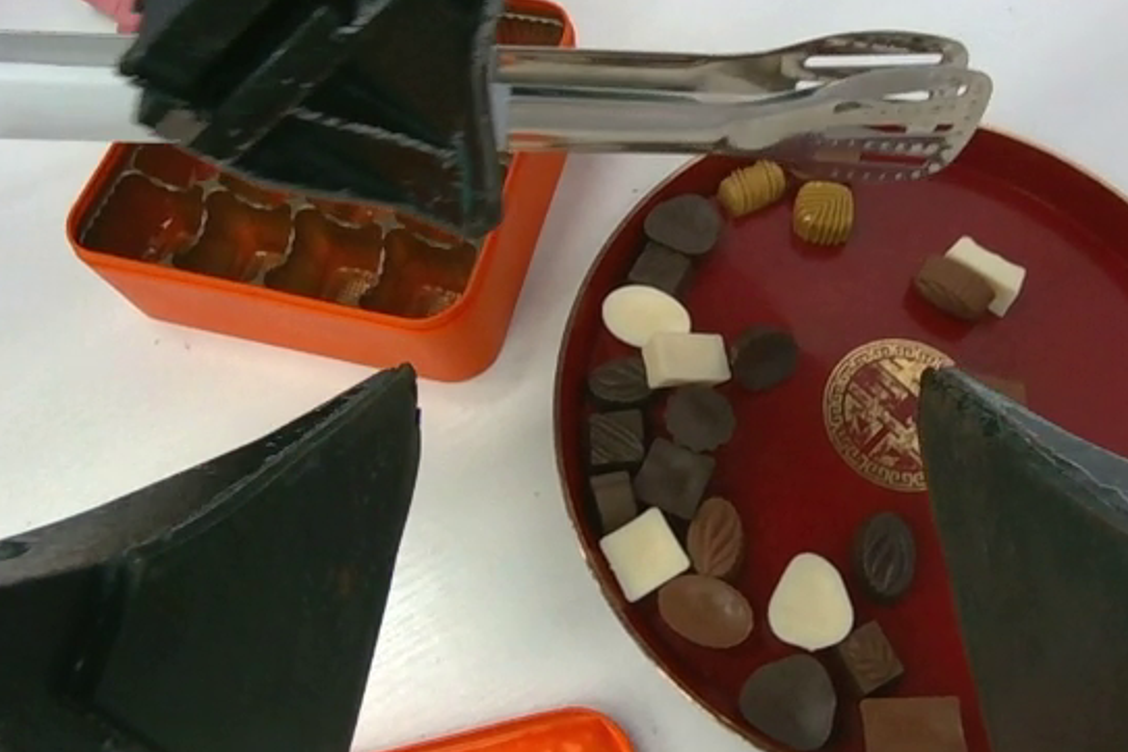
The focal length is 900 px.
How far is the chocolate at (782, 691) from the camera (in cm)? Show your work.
Real size ≈ 3.2 cm
Endpoints: (753, 673), (832, 723)
Size in the image = √((832 - 753)² + (723 - 673)²) = 93 px
Distance from the camera = focal length × real size / size in the image = 900 × 3.2 / 93 = 31.0 cm
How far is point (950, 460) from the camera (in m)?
0.13
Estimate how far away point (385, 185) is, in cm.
22.2
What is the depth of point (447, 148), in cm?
21.6
